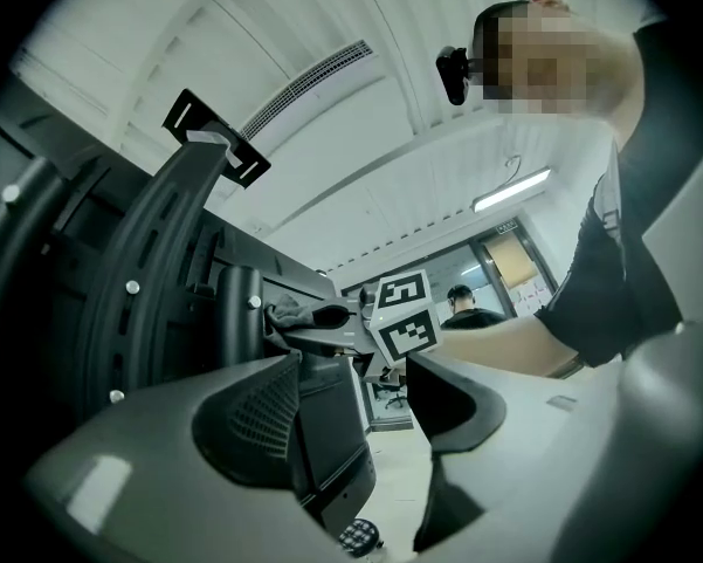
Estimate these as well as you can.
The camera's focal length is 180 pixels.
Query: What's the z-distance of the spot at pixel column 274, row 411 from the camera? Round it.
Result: 3 inches
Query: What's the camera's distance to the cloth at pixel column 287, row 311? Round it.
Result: 9 inches
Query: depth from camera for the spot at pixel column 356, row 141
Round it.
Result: 39 inches
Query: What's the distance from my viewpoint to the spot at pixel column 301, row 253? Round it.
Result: 106 inches
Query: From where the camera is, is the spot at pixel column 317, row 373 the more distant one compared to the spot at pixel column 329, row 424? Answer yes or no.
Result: No
